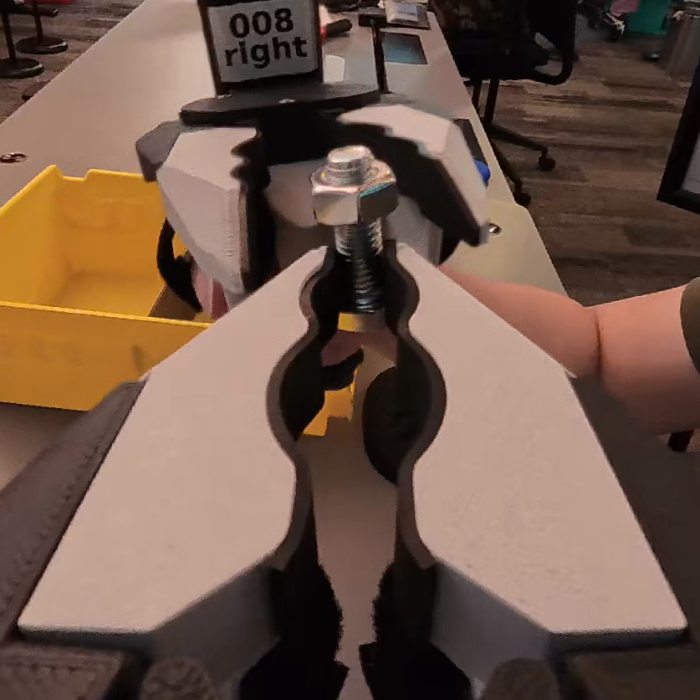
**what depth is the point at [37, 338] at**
45.8 cm

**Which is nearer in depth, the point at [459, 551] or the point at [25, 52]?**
The point at [459, 551]

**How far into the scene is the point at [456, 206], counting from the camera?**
14.4 cm

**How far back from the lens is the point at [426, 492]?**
7.9 cm

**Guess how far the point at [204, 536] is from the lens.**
7.5 cm

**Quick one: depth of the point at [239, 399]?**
9.3 cm

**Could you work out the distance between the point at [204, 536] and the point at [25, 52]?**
399.9 cm

